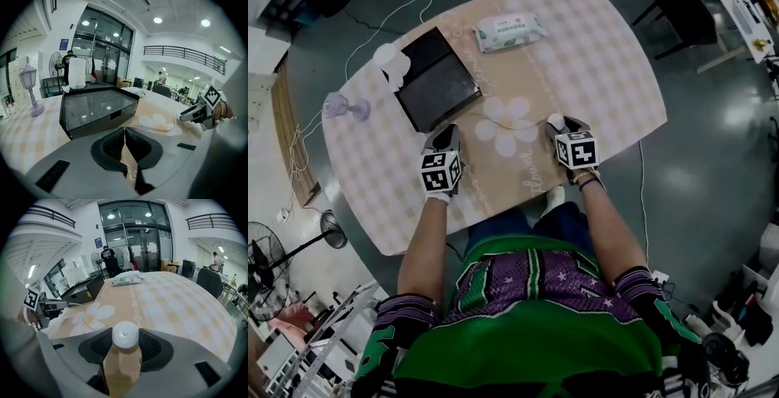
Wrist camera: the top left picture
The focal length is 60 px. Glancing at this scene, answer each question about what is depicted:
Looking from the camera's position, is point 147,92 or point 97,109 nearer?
point 97,109

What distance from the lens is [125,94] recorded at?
0.750 feet

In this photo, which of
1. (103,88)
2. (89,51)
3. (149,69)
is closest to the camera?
(103,88)

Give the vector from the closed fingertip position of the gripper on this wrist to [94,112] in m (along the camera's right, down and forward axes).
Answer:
(-0.071, -0.026, 0.005)

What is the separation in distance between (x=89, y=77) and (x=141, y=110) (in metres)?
2.36

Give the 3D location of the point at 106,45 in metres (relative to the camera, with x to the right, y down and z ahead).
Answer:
(-0.930, -2.814, 2.401)

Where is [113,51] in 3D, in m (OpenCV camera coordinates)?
(-0.597, -2.740, 2.859)

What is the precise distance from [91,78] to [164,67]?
5.96 metres

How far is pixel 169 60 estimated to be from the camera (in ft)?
9.79

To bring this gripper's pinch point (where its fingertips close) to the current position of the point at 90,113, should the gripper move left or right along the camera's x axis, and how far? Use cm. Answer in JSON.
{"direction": "left", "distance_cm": 7.6}

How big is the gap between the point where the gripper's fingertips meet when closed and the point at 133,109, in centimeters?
8.8

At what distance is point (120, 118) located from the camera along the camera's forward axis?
0.15 m

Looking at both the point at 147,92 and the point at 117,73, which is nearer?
the point at 147,92

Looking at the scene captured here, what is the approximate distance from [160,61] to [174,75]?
4.07 metres

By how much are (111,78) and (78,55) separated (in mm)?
2142

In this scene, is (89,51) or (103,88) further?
(89,51)

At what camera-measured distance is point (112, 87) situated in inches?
10.64

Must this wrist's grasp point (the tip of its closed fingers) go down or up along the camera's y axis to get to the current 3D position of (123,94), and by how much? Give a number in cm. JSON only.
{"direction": "up", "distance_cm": 7.1}

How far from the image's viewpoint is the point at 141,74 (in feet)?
16.83

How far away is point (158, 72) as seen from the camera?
19.494 feet

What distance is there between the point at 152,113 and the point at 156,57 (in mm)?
5139

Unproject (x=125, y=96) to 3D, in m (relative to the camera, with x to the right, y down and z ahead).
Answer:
(0.008, -0.009, 0.215)

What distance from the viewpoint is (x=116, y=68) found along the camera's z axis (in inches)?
136.78

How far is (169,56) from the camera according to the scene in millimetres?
2901

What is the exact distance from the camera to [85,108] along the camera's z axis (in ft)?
0.39

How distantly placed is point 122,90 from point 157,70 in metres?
7.67

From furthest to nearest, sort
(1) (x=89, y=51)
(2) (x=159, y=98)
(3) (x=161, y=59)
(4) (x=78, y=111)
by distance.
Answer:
(3) (x=161, y=59) → (1) (x=89, y=51) → (2) (x=159, y=98) → (4) (x=78, y=111)
